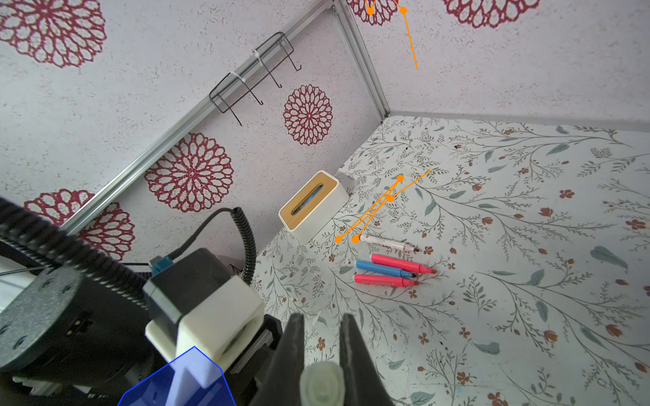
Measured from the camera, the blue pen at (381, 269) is 42.2 centimeters away.
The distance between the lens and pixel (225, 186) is 66.4 centimeters.
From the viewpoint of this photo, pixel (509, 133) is 46.7 centimeters away.
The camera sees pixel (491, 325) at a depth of 30.0 centimeters.
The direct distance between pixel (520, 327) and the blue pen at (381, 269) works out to 19.7 centimeters.
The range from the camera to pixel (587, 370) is 23.6 centimeters.
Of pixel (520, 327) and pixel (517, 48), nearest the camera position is pixel (520, 327).
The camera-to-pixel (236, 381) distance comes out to 13.7 centimeters.
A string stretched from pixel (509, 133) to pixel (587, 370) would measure 38.8 centimeters.
